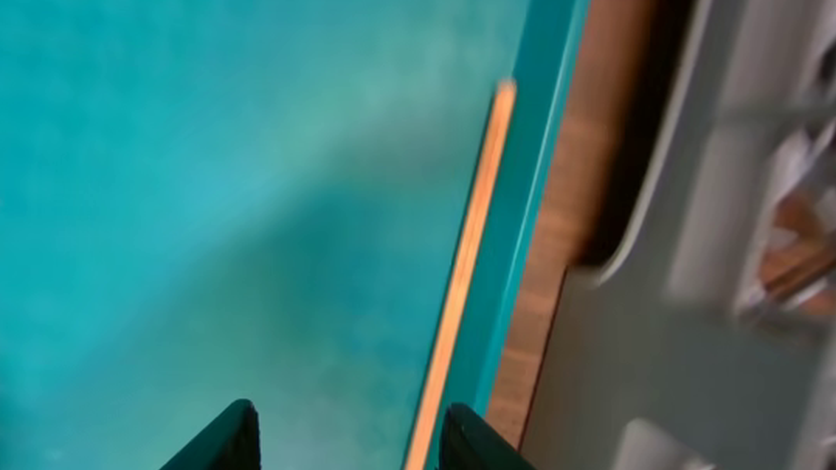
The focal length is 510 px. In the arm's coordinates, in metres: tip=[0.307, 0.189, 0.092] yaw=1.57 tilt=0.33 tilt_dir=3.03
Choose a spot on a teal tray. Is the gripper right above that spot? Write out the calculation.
Teal tray: at (168, 143)
Spot straight below the gripper: (339, 310)
Offset right in the image ≈ -0.063 m
Offset up in the image ≈ 0.062 m
Image right, in the arm's axes = (cos(yaw), sin(yaw)) = (cos(1.57), sin(1.57)) = (0.001, 1.000)
Image up, in the arm's axes = (-sin(yaw), cos(yaw)) = (-1.000, 0.001)
Move = offset right * image right + offset up * image up = -0.063 * (0.001, 1.000) + 0.062 * (-1.000, 0.001) = (-0.062, -0.063) m
New position = tip + move = (0.307, 0.189) + (-0.062, -0.063) = (0.245, 0.126) m
Length of the move = sqrt((-0.062)^2 + (-0.063)^2) = 0.088 m
Lined up (within 0.02 m)? 0.088 >= 0.02, so no
